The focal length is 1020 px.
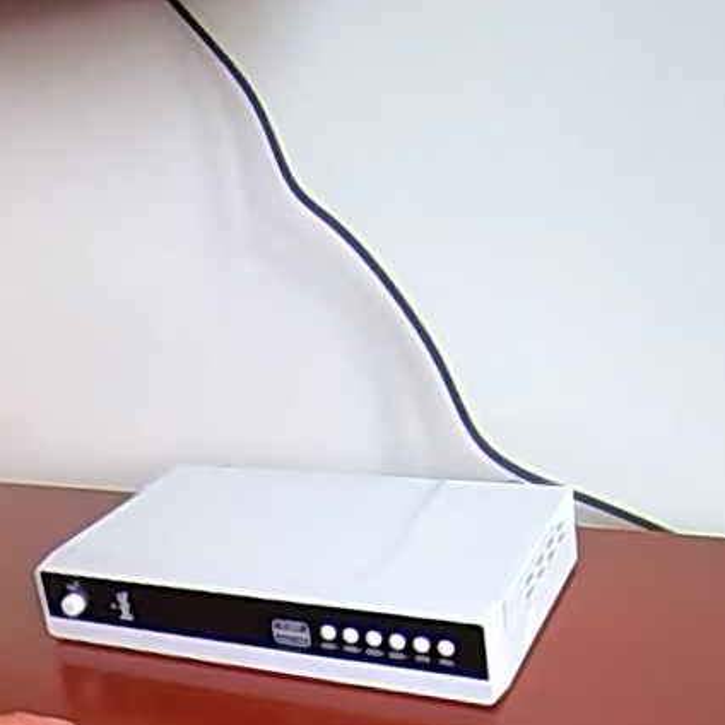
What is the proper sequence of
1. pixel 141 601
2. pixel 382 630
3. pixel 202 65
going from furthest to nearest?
pixel 202 65, pixel 141 601, pixel 382 630

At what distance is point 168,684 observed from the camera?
17.42 inches

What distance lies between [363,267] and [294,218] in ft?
0.168

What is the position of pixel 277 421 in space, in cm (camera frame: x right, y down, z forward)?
(-6.0, 4.2, 71.9)

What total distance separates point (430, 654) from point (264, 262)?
13.34 inches

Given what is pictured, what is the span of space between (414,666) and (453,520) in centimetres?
13.8

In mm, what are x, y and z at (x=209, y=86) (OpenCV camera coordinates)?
(-93, -168, 629)

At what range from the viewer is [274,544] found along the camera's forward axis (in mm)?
591

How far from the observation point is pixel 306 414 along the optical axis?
0.699m

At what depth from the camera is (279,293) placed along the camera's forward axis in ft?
2.181

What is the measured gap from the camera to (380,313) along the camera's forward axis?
60.8 centimetres

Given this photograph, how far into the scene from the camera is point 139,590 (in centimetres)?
43.7

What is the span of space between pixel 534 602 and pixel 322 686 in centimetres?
9.3

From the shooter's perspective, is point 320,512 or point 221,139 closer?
point 320,512

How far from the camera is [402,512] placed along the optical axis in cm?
53.3

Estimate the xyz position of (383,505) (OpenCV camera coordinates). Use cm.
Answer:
(1.1, 7.5, 53.8)

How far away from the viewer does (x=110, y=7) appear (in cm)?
68.6

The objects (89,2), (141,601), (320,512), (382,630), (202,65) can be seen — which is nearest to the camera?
(382,630)

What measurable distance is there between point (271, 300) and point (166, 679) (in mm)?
296

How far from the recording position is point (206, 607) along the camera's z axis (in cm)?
42.4

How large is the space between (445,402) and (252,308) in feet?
0.556

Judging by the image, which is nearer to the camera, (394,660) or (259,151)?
(394,660)

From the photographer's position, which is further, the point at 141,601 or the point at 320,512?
the point at 320,512
